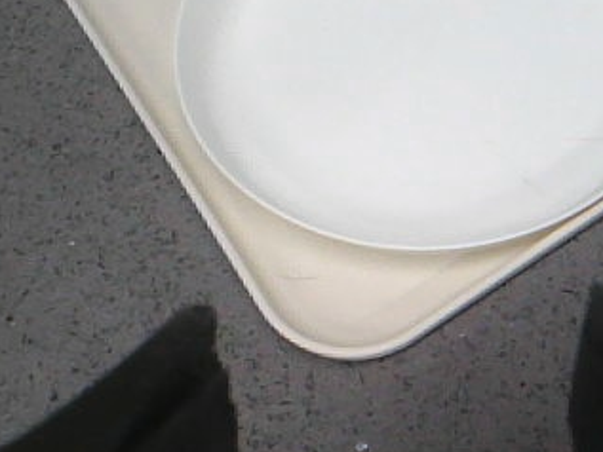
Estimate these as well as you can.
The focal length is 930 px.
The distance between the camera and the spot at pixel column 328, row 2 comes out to 0.361 m.
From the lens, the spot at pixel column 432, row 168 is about 0.318 m away.
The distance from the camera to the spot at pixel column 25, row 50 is 0.379 m.
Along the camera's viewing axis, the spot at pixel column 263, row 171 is 0.325 m out.
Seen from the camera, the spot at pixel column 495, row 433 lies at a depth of 0.277 m.
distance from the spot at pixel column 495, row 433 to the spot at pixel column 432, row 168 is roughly 0.092 m
